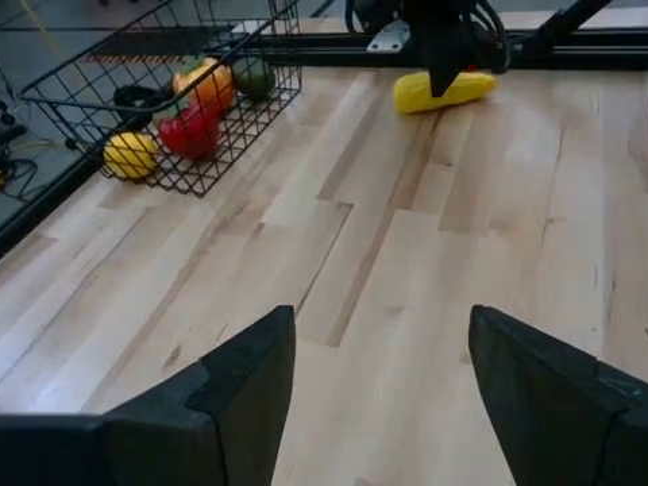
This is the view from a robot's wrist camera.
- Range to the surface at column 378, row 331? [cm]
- I'd say 33.4 cm.
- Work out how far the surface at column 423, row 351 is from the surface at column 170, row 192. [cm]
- 35.0 cm
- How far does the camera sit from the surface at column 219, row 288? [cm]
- Roughly 39.7 cm.
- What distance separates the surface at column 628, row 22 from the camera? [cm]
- It's roughly 56.3 cm from the lens.
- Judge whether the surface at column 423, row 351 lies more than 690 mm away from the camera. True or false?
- False.
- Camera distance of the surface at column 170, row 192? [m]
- 0.517 m.
